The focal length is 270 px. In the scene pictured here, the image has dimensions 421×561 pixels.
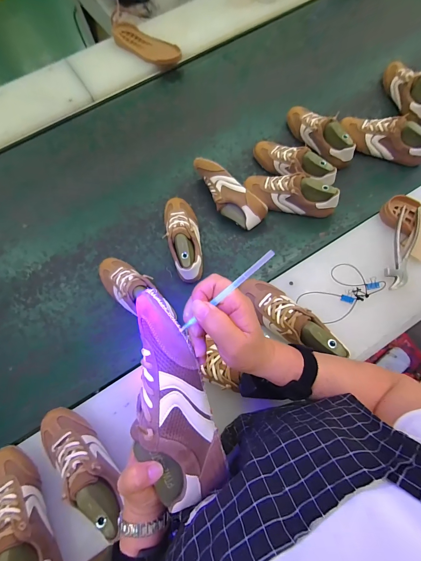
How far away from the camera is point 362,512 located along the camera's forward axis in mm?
177

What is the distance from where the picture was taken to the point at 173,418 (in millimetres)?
276

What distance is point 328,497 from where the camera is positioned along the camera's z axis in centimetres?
19.8

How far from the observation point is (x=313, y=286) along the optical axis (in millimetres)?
614

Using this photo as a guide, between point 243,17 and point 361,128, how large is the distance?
0.665 meters

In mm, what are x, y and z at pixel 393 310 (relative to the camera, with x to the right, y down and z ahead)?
(403, 66, 587)

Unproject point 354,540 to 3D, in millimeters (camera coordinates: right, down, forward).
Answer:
(90, 163, 167)

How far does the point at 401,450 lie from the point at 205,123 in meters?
0.958

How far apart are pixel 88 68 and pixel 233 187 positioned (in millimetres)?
741

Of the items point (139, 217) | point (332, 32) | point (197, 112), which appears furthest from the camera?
point (332, 32)

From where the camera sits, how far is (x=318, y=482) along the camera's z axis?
21.2 centimetres

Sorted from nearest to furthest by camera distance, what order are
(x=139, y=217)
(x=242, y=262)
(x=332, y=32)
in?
1. (x=242, y=262)
2. (x=139, y=217)
3. (x=332, y=32)

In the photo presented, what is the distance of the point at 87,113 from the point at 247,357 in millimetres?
1038

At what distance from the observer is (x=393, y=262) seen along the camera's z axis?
610mm

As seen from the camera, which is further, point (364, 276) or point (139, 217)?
point (139, 217)

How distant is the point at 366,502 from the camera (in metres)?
0.181

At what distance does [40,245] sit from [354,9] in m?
1.425

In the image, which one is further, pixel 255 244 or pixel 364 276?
pixel 255 244

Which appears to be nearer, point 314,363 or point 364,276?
point 314,363

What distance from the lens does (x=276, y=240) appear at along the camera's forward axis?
0.724 m

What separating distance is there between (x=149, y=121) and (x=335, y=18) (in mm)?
847

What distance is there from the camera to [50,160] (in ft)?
2.796

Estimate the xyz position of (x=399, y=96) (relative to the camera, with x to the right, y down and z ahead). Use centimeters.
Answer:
(59.2, -57.8, 83.6)
